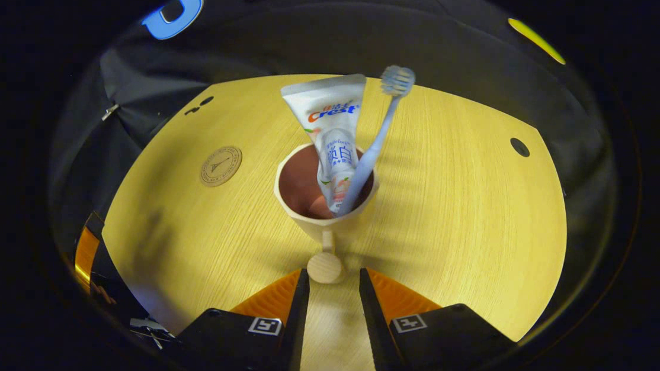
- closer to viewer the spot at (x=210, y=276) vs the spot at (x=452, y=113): spot at (x=210, y=276)
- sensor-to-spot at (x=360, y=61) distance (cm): 33
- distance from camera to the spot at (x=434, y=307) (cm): 7
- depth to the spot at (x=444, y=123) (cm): 27
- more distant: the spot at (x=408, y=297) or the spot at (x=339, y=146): spot at (x=339, y=146)
